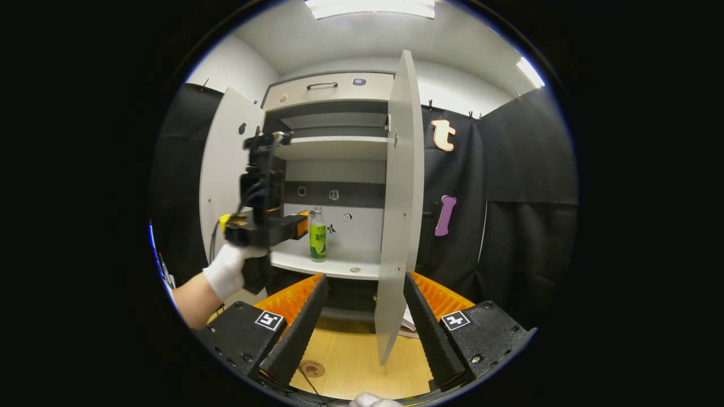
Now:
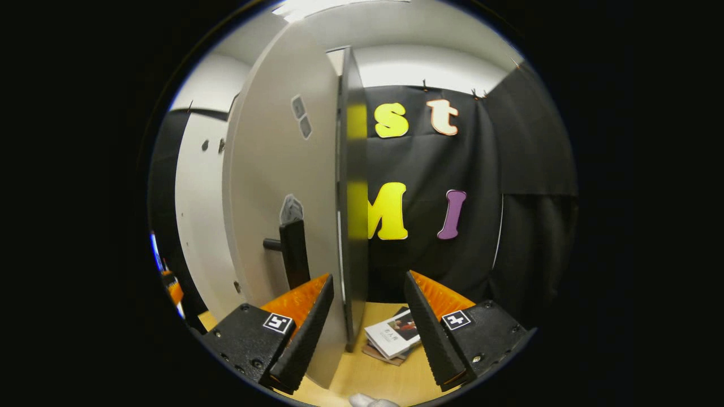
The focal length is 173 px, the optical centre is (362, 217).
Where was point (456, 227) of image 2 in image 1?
[447, 226]
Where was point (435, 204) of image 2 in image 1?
[430, 207]
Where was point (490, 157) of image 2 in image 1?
[478, 170]
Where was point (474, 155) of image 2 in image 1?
[465, 168]
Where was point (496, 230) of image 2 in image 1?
[480, 231]
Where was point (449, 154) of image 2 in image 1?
[445, 166]
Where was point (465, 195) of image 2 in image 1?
[455, 201]
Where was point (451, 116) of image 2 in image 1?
[450, 135]
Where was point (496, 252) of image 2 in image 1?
[480, 249]
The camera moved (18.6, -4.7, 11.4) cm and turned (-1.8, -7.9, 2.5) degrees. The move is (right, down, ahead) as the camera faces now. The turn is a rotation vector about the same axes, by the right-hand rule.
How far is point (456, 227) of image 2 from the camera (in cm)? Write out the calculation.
Match in image 1: (447, 226)
Lens distortion: too large to triangulate
Estimated depth ≈ 82.7 cm
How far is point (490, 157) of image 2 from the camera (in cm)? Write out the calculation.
Match in image 1: (478, 170)
Lens distortion: too large to triangulate
Estimated depth ≈ 72.8 cm
